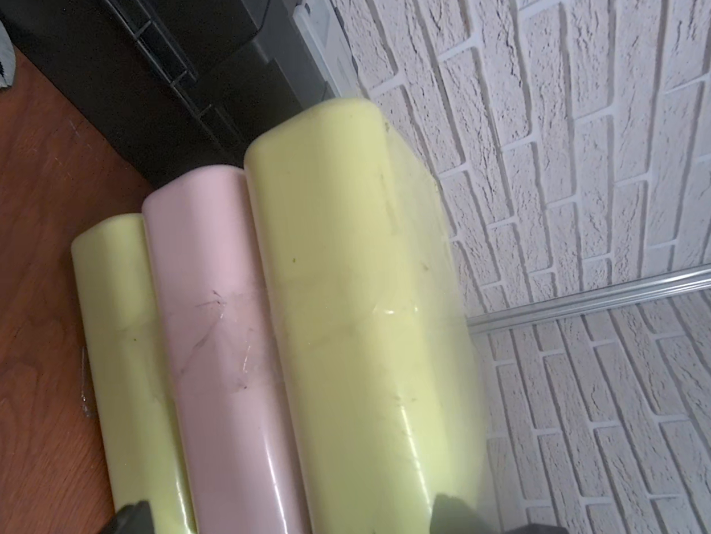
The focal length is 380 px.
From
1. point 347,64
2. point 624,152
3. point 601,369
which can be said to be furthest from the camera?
point 601,369

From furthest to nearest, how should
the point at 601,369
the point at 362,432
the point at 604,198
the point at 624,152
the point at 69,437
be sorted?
the point at 601,369 > the point at 604,198 > the point at 624,152 > the point at 69,437 > the point at 362,432

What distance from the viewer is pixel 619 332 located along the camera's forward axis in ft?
2.698

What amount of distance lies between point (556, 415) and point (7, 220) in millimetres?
886

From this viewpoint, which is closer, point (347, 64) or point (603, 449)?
point (347, 64)

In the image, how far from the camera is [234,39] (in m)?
0.257

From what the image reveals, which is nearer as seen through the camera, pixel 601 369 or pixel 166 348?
pixel 166 348

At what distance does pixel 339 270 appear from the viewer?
0.559 ft

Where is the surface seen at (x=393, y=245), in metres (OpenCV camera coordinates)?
(0.015, -0.009, 0.175)

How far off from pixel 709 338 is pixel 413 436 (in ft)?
2.750

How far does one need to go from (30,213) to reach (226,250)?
6.48 inches

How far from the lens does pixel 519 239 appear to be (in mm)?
770

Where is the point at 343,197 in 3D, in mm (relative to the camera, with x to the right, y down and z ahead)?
(-7, -28, 172)

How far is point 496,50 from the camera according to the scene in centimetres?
53.4

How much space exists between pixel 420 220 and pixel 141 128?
9.49 inches

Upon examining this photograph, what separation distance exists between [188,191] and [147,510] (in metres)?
0.155

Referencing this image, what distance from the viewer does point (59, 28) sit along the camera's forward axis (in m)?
0.247

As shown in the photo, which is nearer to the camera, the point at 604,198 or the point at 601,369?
the point at 604,198

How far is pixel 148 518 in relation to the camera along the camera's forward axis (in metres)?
0.085

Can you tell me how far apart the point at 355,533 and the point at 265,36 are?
28.1 centimetres

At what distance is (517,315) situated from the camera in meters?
0.897

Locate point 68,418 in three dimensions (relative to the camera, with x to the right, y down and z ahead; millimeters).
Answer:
(-190, 93, 222)

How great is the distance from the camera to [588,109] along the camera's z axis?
0.591 m
